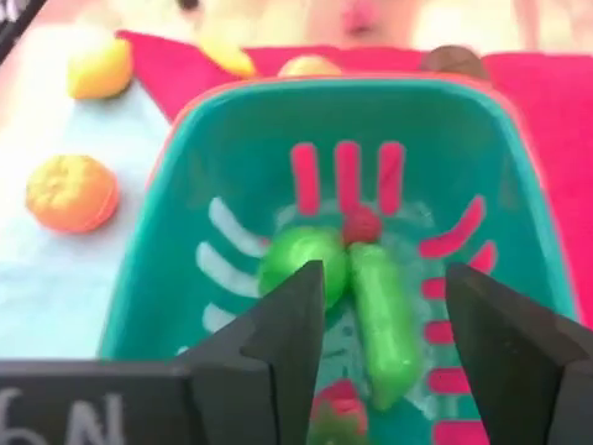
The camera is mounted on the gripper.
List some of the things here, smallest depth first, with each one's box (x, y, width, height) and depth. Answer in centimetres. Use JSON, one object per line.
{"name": "green round vegetable", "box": [258, 227, 90, 83], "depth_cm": 21.1}
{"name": "green cucumber", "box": [350, 244, 73, 166], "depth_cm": 21.1}
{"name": "teal plastic basket", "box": [100, 75, 476, 370], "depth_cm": 22.9}
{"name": "orange fruit", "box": [26, 155, 93, 79], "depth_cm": 25.2}
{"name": "small red ball", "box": [342, 206, 41, 40], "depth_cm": 25.8}
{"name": "brown round object", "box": [420, 44, 69, 36], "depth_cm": 28.2}
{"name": "yellow lemon", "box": [278, 54, 64, 23], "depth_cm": 30.0}
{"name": "yellow lemon", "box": [68, 38, 65, 61], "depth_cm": 31.7}
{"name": "yellow lemon", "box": [196, 36, 61, 42], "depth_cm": 34.1}

